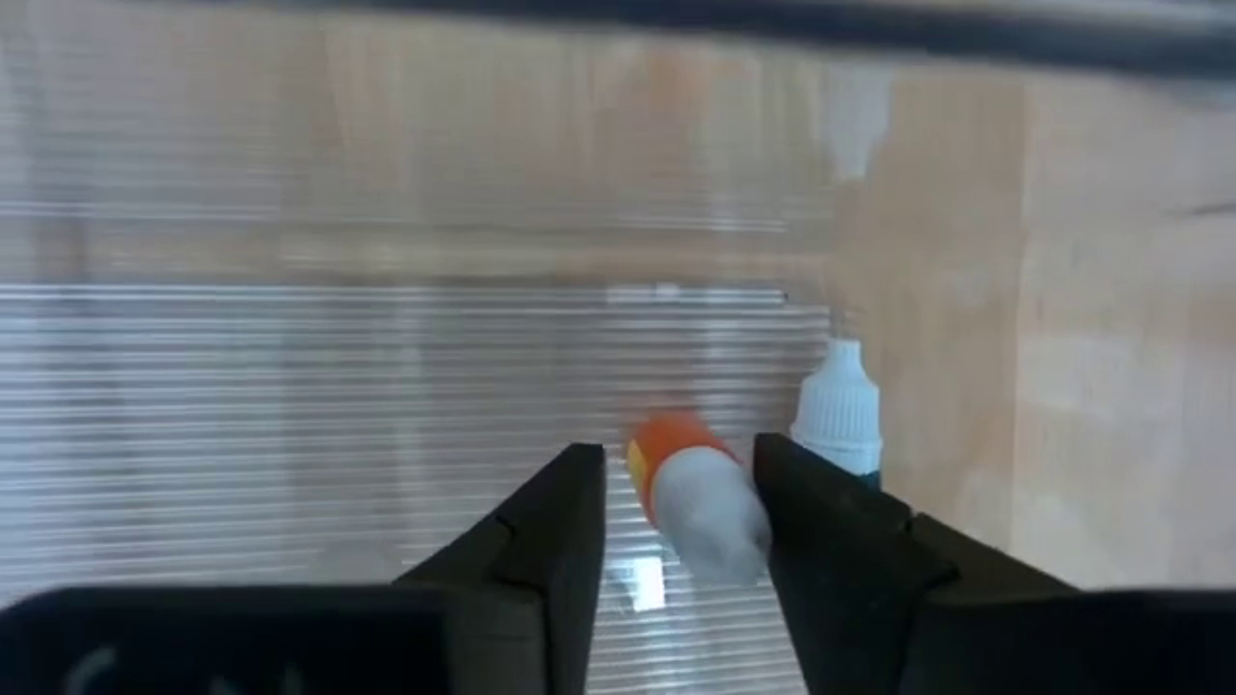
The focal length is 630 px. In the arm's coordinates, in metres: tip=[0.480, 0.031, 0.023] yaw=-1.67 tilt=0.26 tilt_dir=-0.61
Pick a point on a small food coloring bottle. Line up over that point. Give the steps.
Small food coloring bottle: pixel (690, 506)
Spot straight below the gripper: (680, 457)
Offset right in the picture ≈ -0.002 m
Offset up in the picture ≈ -0.003 m
Picture right, in the arm's axes = (cos(yaw), sin(yaw)) = (cos(-1.67), sin(-1.67)) = (-0.099, -0.995)
Picture up, in the arm's axes = (-sin(yaw), cos(yaw)) = (0.995, -0.099)
Move = offset right * picture right + offset up * picture up = -0.002 * (-0.099, -0.995) + (-0.003) * (0.995, -0.099) = (-0.003, 0.002) m
Target = tip + move = (0.480, 0.031) + (-0.003, 0.002) = (0.477, 0.033) m
Distance to move = sqrt((-0.003)^2 + 0.002^2) = 0.004 m
Already lined up (within 0.02 m)? 0.004 < 0.02, so yes
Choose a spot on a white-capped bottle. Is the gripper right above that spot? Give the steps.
White-capped bottle: pixel (841, 410)
Spot straight below the gripper: (680, 457)
Offset right in the picture ≈ 0.035 m
Offset up in the picture ≈ 0.005 m
Picture right, in the arm's axes = (cos(yaw), sin(yaw)) = (cos(-1.67), sin(-1.67)) = (-0.099, -0.995)
Picture up, in the arm's axes = (-sin(yaw), cos(yaw)) = (0.995, -0.099)
Move = offset right * picture right + offset up * picture up = 0.035 * (-0.099, -0.995) + 0.005 * (0.995, -0.099) = (0.002, -0.035) m
Target = tip + move = (0.480, 0.031) + (0.002, -0.035) = (0.482, -0.004) m
Distance to move = sqrt(0.002^2 + (-0.035)^2) = 0.035 m
Lined up (within 0.02 m)? 0.035 >= 0.02, so no
